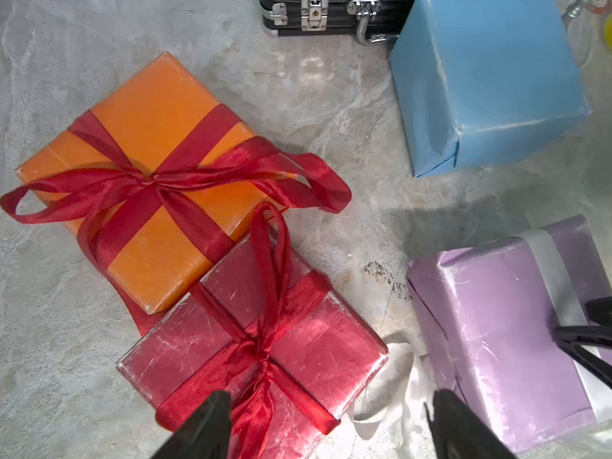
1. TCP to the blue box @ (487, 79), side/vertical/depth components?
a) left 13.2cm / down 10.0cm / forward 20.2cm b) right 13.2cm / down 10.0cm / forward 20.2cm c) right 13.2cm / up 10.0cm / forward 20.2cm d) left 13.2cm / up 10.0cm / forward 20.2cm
c) right 13.2cm / up 10.0cm / forward 20.2cm
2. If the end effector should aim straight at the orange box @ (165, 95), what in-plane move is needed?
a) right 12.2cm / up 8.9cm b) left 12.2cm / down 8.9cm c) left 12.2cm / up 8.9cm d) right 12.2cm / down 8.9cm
c) left 12.2cm / up 8.9cm
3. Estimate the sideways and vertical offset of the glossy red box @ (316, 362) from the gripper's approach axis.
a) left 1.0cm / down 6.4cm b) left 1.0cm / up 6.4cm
a) left 1.0cm / down 6.4cm
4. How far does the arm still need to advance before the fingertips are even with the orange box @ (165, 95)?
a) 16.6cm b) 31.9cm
a) 16.6cm
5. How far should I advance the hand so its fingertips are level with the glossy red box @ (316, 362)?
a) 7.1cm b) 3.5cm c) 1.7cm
a) 7.1cm
